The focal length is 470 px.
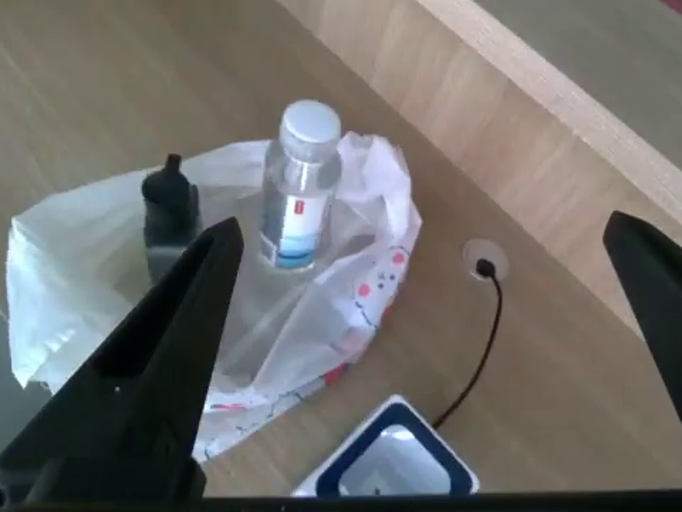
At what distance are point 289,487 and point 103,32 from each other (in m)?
0.55

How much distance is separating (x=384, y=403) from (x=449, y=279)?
172mm

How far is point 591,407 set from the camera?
0.46m

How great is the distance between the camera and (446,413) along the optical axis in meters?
0.43

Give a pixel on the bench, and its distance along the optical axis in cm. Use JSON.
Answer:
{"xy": [101, 71], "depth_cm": 53.9}

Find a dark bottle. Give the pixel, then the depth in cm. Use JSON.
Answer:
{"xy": [171, 214], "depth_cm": 36.5}

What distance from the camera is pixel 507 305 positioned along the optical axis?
0.50 metres

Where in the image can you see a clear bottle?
(299,192)

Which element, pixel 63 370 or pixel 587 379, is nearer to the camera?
pixel 63 370

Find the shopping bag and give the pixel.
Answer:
(60, 270)

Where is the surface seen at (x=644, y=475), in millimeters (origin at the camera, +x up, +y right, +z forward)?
(-226, 310, 441)

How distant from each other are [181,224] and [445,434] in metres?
0.30

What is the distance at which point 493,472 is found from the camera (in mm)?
415

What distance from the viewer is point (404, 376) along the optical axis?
442 millimetres

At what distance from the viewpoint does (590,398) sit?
46.8 cm

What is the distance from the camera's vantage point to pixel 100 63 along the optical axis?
54.5 centimetres

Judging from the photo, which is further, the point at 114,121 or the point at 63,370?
the point at 114,121

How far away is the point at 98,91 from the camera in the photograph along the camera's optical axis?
0.53m

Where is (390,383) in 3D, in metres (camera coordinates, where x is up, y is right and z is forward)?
(-0.121, 0.047, 0.435)

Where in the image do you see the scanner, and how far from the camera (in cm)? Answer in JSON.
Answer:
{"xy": [394, 455], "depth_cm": 37.2}

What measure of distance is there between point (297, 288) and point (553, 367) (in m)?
0.29
